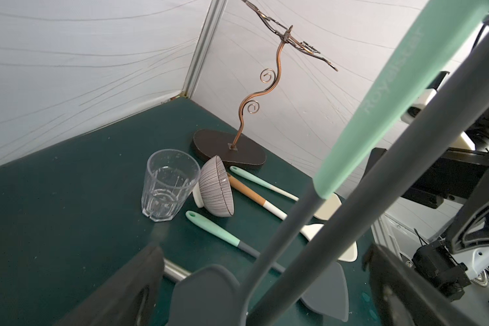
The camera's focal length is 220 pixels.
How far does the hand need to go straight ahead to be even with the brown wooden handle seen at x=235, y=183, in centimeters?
33.7 centimeters

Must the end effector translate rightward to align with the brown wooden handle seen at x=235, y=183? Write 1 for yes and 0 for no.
0

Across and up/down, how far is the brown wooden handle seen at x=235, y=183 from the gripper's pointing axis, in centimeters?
left 6.9 centimeters; down 23.6 centimeters

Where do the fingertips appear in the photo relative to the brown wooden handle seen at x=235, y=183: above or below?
below

